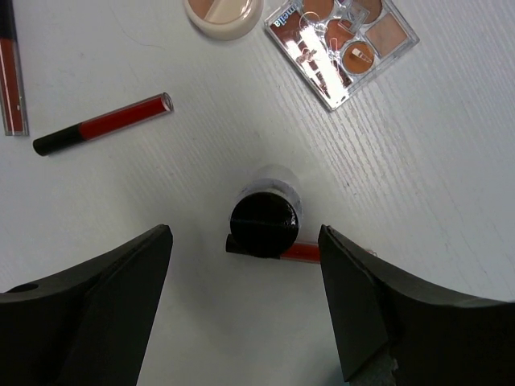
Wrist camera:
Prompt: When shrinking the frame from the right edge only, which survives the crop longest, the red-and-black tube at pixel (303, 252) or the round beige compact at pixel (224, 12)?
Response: the round beige compact

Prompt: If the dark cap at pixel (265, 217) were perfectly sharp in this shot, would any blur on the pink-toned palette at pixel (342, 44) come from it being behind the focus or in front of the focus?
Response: behind the focus

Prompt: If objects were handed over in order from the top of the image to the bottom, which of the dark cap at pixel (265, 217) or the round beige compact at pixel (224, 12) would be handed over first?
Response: the round beige compact

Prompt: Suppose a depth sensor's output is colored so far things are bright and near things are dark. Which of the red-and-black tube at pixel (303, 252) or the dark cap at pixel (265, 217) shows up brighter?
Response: the red-and-black tube

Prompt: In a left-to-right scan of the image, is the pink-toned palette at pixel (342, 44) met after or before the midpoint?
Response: after

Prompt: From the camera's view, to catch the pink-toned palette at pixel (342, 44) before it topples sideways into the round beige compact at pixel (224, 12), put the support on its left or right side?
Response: left

